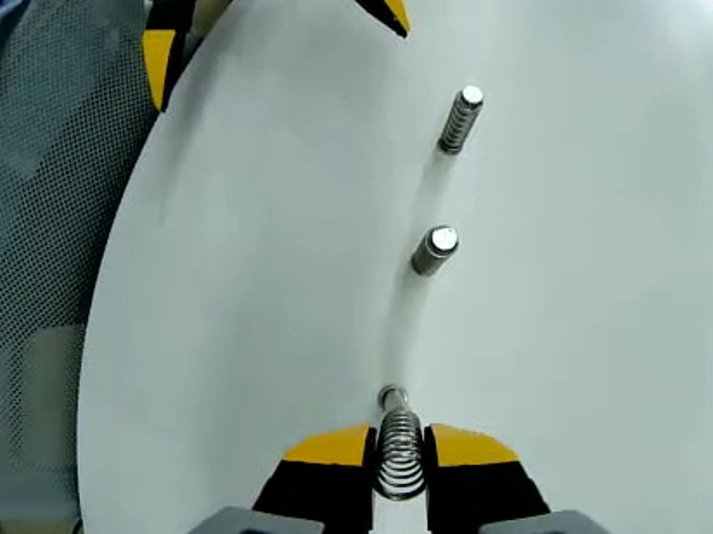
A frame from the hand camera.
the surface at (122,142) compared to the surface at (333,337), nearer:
surface at (333,337)
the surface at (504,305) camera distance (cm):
21
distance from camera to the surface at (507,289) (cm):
21
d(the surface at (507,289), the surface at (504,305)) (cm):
1
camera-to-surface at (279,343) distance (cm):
21
